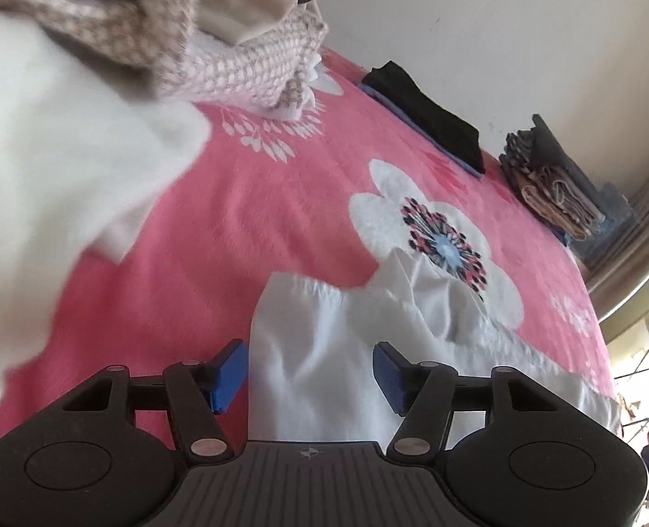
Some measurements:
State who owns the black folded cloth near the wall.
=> I can't tell from the photo who owns it.
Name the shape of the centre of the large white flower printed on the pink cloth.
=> Roughly round
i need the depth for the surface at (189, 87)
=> 19.2 centimetres.
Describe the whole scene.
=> A black gripper with blue-tipped fingers is held over a bed-like surface covered in a pink cloth with large white flowers. A white cloth lies just in front of the gripper, more pale fabric is heaped on the left, and dark folded clothes sit in piles along the far side. A pale wall is behind them, with a curtain at the right.
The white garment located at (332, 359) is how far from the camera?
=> 17.7 centimetres.
